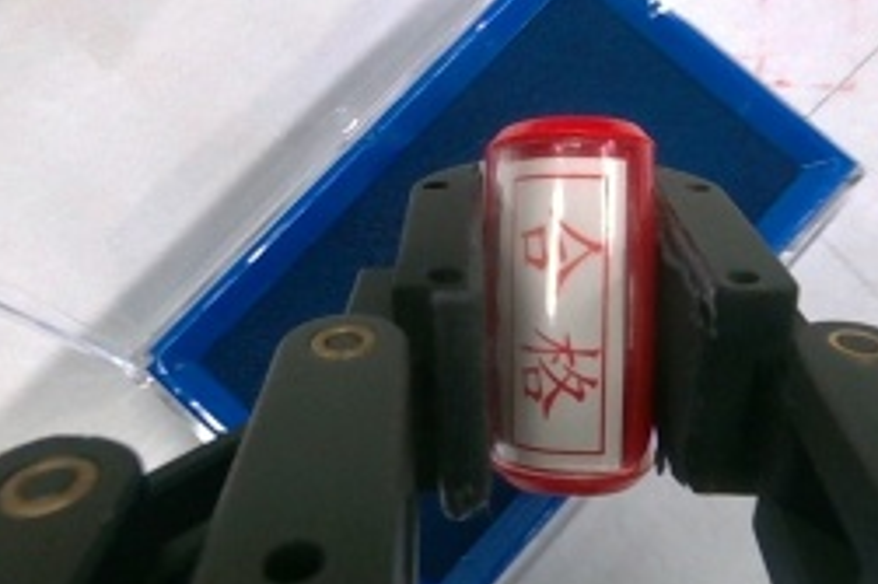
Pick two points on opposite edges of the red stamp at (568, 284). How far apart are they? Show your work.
Physical span ~ 4.9 cm
Edge pixels: (568, 117), (568, 494)
Span in pixels = 494 - 117 = 377 px
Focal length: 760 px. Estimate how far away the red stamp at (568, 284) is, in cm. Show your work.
Depth = focal length * physical span / span in pixels = 760 * 4.9 / 377 = 9.9 cm
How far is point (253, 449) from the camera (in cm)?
6.5
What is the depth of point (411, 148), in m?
0.162
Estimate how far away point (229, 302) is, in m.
0.155
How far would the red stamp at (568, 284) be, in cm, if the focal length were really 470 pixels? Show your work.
Depth = focal length * physical span / span in pixels = 470 * 4.9 / 377 = 6.1 cm
